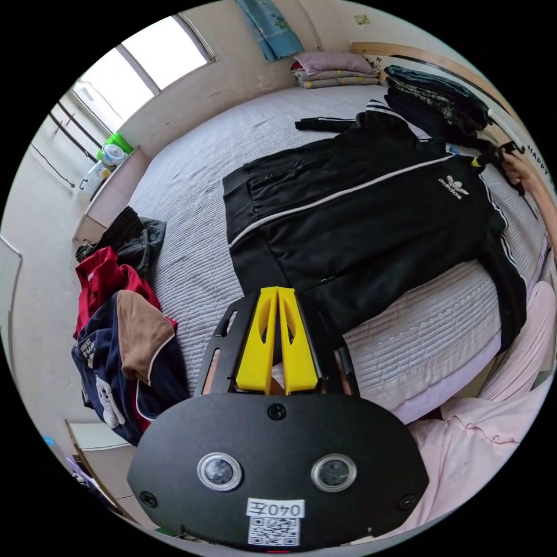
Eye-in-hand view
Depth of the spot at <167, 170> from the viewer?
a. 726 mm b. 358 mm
a
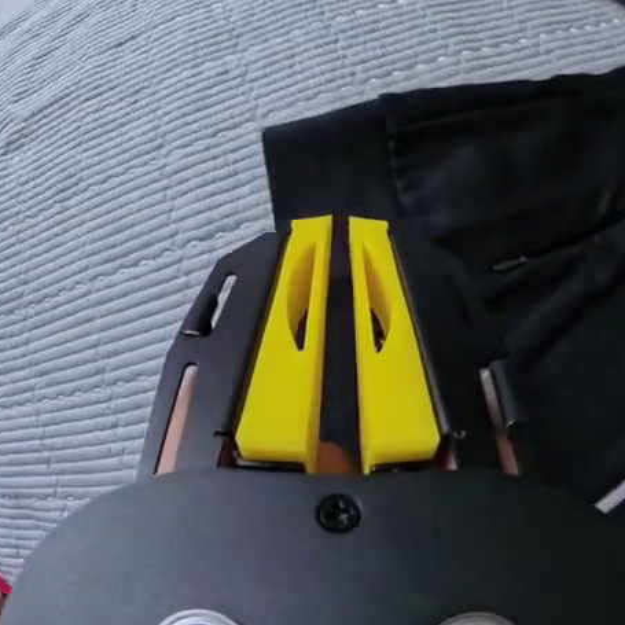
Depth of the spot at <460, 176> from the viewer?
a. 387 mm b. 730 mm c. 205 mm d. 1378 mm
c
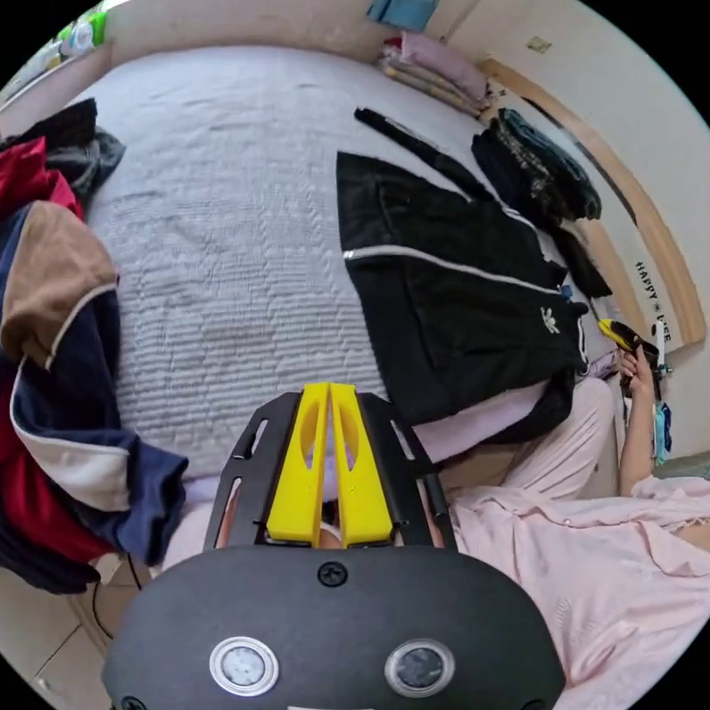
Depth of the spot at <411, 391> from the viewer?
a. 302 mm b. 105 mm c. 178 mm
a
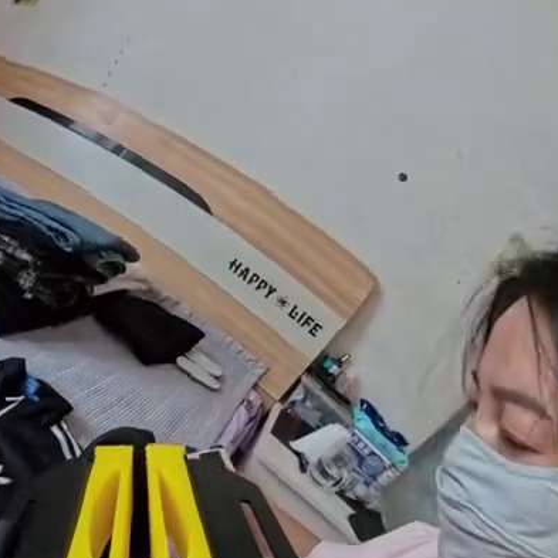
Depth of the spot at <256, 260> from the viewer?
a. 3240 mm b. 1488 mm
b
